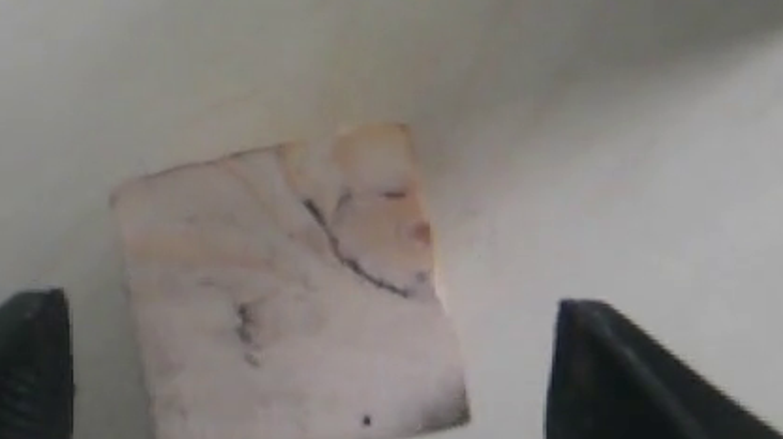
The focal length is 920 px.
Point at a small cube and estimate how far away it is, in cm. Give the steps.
Pixel: (299, 336)
Endpoints: (139, 333), (432, 273)
Apparent size = √((432 − 139)² + (333 − 273)²) = 299 px
Actual size ≈ 3.7 cm
Depth = focal length × actual size ÷ apparent size = 920 × 3.7 ÷ 299 = 11.4 cm
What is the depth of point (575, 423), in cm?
10.9
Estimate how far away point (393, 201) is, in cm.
11.7
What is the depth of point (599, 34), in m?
0.158
